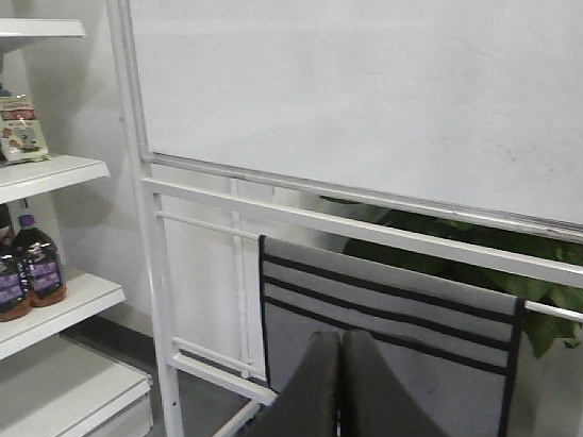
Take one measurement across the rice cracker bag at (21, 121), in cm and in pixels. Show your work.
Physical span ≈ 15.0 cm
Opposite edges: (20, 95), (24, 160)
Span in pixels = √((24 - 20)² + (160 - 95)²) = 65 px
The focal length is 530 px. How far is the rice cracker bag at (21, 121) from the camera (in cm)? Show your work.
Depth = focal length · physical span / span in pixels = 530 · 15.0 / 65 = 122.3 cm
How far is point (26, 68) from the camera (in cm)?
144.5
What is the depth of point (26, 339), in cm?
109.6
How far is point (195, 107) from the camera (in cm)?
80.2
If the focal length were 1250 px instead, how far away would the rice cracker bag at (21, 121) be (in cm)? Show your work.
Depth = focal length · physical span / span in pixels = 1250 · 15.0 / 65 = 288.5 cm
